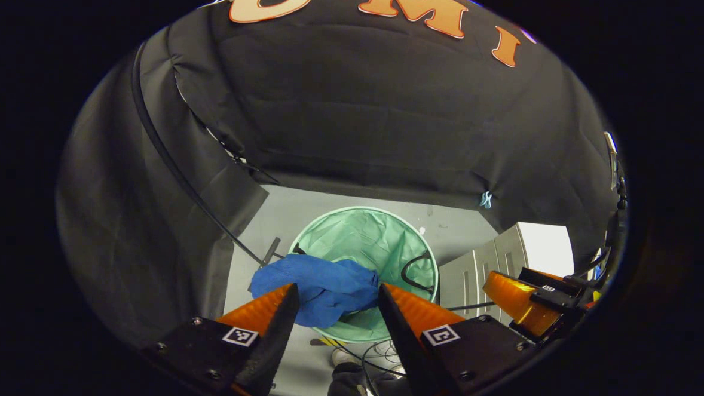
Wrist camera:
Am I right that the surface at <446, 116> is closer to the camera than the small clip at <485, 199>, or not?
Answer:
Yes.
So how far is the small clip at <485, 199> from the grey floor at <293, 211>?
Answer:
Roughly 113.5 cm in a straight line.
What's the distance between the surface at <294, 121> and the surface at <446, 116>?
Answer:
About 61.8 cm apart.
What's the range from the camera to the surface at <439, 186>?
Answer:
Maybe 100.0 cm.
